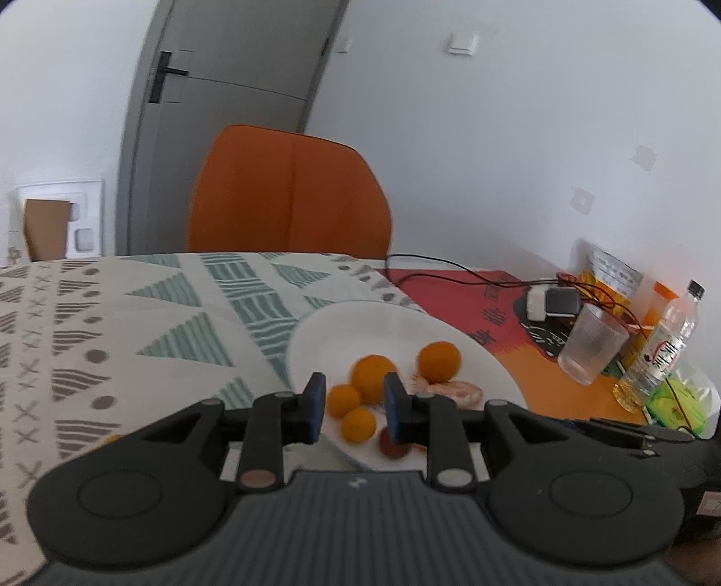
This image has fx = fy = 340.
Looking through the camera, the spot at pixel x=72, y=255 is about 109.7 cm away.
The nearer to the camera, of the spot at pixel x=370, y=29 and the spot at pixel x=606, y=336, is the spot at pixel x=606, y=336.
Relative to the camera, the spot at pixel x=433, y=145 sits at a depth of 95.8 cm.
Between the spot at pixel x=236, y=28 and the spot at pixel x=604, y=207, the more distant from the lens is the spot at pixel x=236, y=28.
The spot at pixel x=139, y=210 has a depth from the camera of 124.7 cm.
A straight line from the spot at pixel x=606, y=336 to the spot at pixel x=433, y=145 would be 80.9 cm long.
